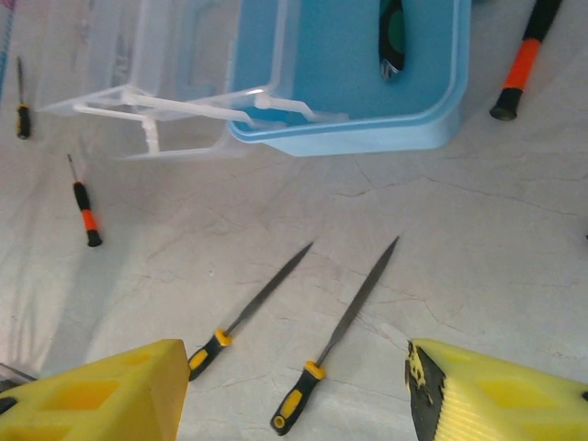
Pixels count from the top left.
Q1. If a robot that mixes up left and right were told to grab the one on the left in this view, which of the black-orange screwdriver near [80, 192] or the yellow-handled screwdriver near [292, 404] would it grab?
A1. The yellow-handled screwdriver.

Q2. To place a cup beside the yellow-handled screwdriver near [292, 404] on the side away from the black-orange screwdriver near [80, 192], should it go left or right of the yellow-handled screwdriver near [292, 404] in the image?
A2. Right.

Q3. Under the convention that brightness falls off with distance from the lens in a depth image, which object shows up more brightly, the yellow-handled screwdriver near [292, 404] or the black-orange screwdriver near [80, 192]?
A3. The yellow-handled screwdriver.

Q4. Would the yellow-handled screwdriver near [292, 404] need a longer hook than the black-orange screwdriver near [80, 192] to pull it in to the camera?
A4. No.

